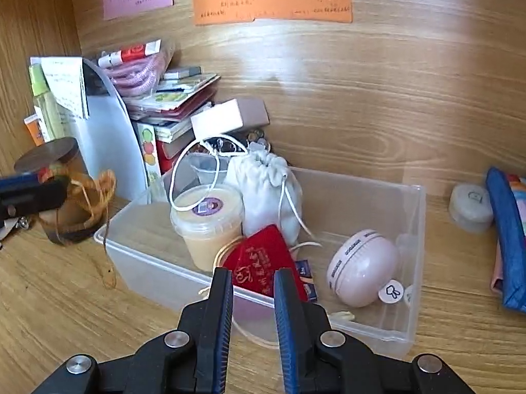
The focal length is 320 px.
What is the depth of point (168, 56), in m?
0.380
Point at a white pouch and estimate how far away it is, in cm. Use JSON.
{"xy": [265, 188], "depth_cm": 27.0}
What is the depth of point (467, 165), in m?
0.327
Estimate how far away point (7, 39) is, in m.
0.340
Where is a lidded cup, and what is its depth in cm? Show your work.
Pixel: (206, 219)
Opposite edges: (183, 239), (243, 206)
Size in pixels = √((243 − 183)² + (239 − 206)²) = 68 px
True size ≈ 6.0 cm
Depth = focal length × true size / size in pixels = 320 × 6.0 / 68 = 28.2 cm
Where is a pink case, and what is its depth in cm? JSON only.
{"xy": [363, 267], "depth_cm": 22.0}
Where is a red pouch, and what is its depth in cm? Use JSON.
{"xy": [263, 264], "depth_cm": 26.0}
